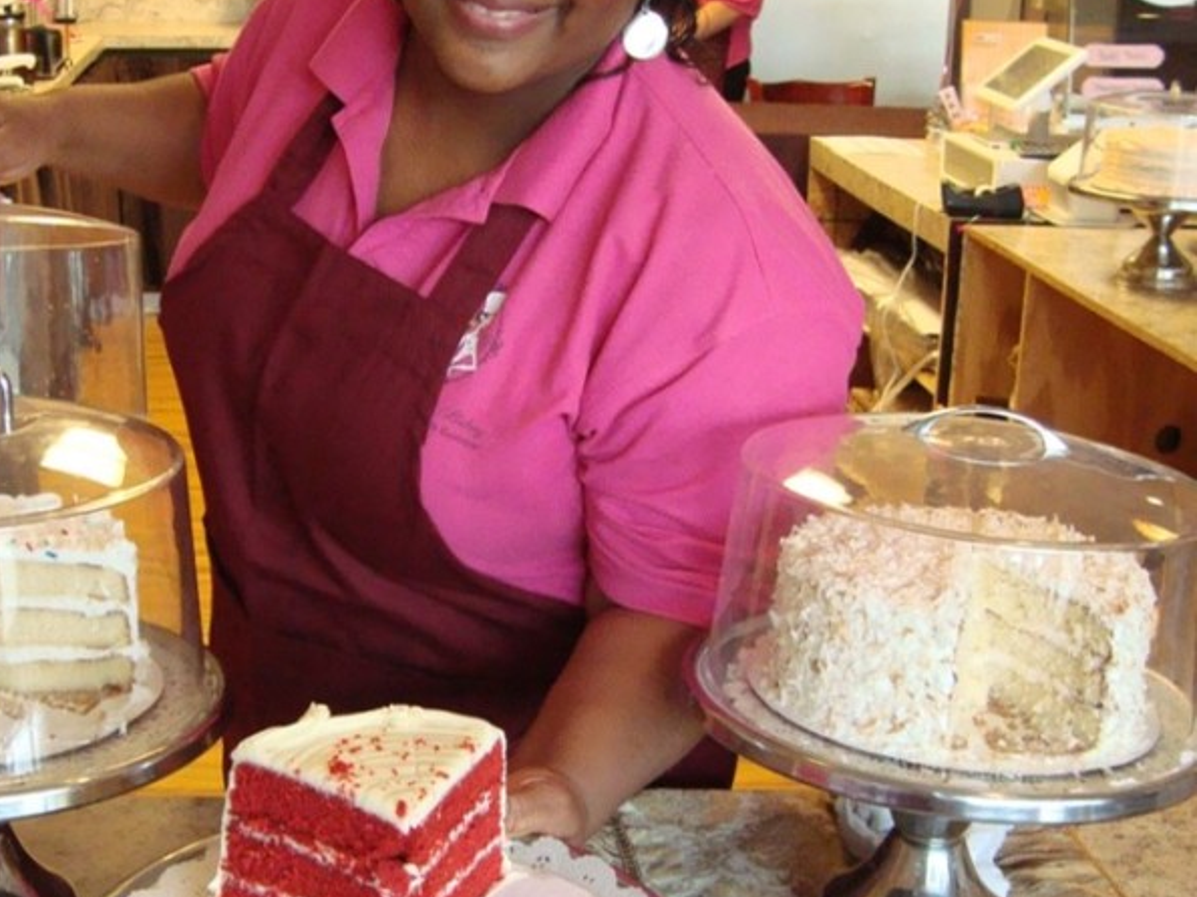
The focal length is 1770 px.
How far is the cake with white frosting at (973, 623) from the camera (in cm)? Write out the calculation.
Endpoints: (741, 673), (1156, 711)
Physical span: about 27.2 cm
Apparent span = sqrt((1156 - 741)^2 + (711 - 673)^2) = 417 px
Distance = focal length * physical span / apparent span = 1770 * 27.2 / 417 = 115.5 cm
